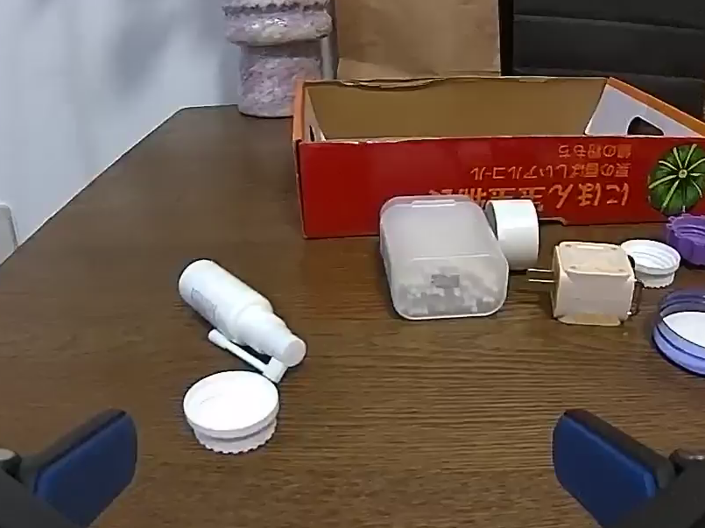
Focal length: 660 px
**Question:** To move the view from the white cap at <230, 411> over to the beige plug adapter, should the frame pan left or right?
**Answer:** Right.

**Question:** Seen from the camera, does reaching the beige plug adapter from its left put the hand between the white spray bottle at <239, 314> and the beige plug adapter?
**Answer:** Yes.

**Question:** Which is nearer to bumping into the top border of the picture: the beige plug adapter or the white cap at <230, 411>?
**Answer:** The beige plug adapter.

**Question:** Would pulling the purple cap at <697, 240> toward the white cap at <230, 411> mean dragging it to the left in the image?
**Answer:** Yes.

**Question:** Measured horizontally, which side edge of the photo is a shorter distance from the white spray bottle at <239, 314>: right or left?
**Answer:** Left.

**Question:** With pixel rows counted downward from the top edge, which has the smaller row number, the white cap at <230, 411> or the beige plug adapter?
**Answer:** The beige plug adapter.

